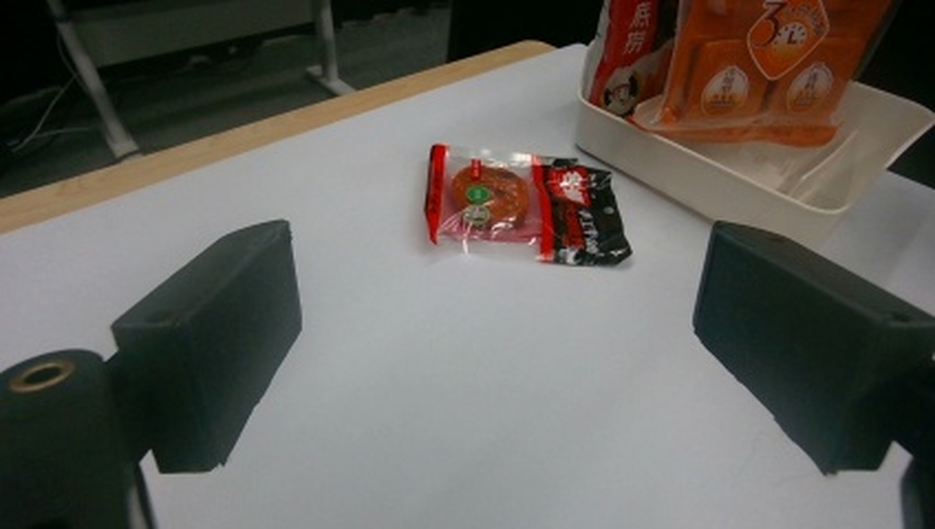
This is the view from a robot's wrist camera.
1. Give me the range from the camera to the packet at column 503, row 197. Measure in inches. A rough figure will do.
roughly 14 in
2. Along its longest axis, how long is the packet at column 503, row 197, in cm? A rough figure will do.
roughly 15 cm
